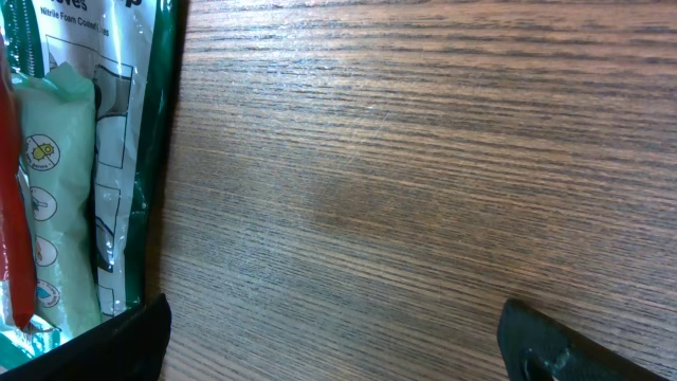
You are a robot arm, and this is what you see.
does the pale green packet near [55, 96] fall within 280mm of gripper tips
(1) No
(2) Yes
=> (2) Yes
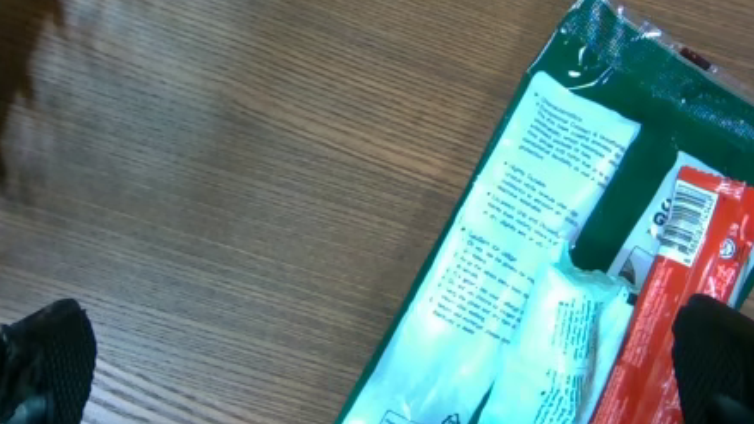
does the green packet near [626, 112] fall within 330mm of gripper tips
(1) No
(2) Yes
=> (2) Yes
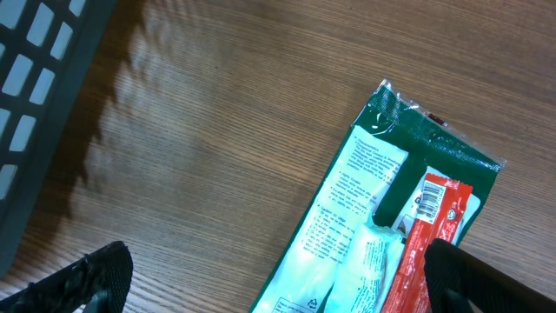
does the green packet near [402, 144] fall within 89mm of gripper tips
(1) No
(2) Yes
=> (1) No
